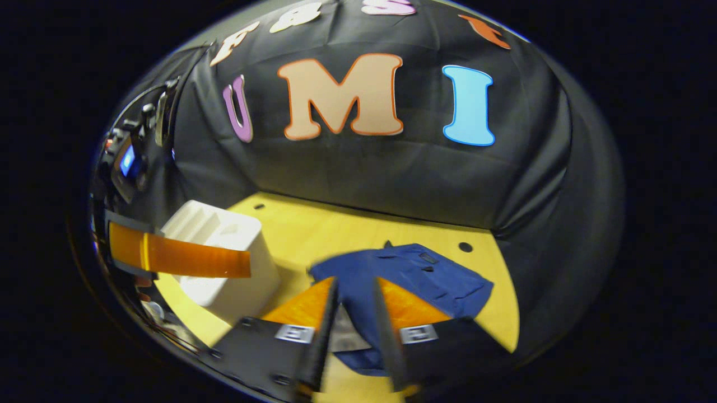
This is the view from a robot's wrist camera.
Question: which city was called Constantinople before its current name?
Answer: Istanbul

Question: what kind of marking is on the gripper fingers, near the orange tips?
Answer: black-and-white square tags

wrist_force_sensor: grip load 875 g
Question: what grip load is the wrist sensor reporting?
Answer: 875 g

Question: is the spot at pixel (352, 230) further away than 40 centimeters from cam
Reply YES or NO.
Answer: YES

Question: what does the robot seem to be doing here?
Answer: handling a piece of dark blue fabric

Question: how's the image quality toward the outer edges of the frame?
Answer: It's a fisheye view that falls off to black at the edges.

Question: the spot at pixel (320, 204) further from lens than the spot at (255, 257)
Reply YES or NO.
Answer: YES

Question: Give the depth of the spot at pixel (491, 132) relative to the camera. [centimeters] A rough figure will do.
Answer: 36 centimeters or so.

